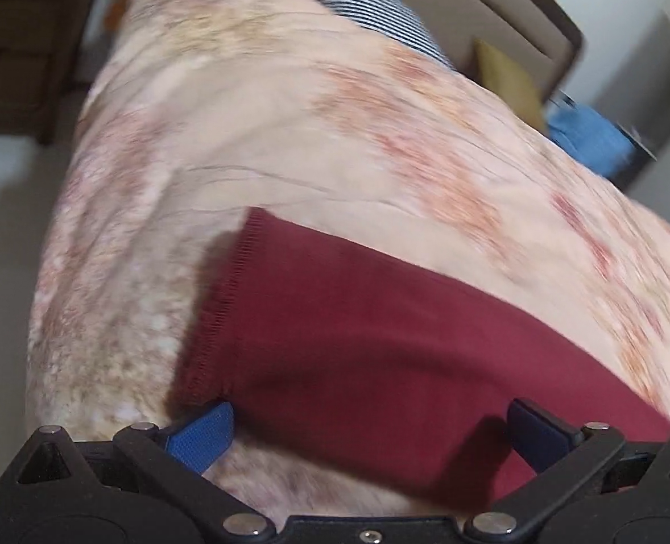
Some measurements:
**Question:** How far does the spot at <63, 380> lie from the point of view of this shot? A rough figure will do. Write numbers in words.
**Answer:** One hundred thirty-three millimetres.

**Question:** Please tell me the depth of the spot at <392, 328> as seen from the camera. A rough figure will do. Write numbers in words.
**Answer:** One hundred forty-three millimetres.

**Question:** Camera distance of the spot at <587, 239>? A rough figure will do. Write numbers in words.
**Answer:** Four hundred three millimetres.

